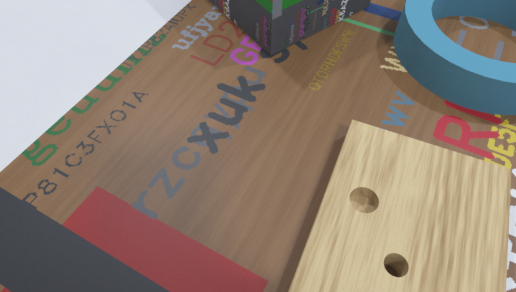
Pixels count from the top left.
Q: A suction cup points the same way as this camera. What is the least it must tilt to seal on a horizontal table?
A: 36 deg
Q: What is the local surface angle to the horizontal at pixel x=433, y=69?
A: 90 deg
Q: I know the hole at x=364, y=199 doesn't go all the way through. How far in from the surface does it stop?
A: 0.8cm
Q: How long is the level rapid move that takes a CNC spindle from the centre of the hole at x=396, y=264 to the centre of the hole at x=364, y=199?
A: 3.0cm
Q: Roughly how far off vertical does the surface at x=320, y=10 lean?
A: 0 deg
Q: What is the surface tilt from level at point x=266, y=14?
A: 90 deg
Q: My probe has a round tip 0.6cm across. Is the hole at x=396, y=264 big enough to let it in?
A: yes
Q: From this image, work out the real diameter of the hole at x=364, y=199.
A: 1.3cm
